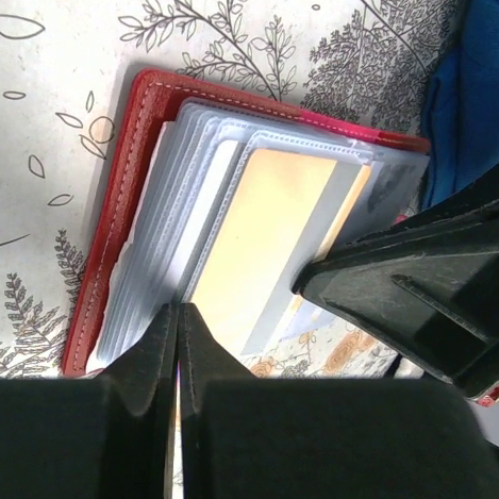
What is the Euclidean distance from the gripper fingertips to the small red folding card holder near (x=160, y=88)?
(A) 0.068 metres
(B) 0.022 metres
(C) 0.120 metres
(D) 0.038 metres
(A) 0.068 metres
